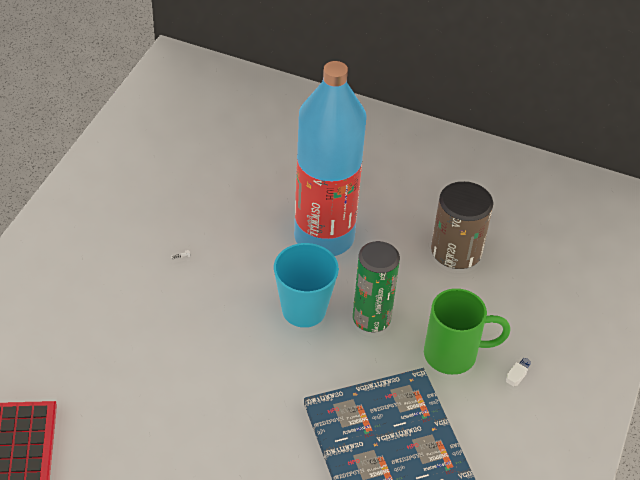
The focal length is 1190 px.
the can at (375, 286) range from camera - 1.52 m
camera depth of the plug at (518, 372) - 1.55 m
the spot at (422, 376) distance from lens - 1.54 m
estimated depth of the mug at (458, 344) - 1.51 m
the cup at (305, 276) camera distance - 1.62 m
